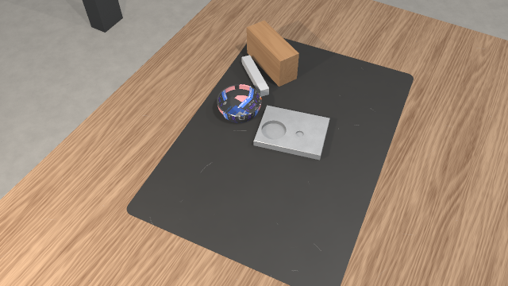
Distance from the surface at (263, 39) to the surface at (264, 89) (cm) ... 10 cm
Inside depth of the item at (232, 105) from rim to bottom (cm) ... 2 cm
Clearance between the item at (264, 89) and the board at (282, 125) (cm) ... 4 cm
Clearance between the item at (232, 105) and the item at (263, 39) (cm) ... 5 cm
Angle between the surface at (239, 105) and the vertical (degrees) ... 90°
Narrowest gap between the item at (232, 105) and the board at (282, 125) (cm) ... 1 cm
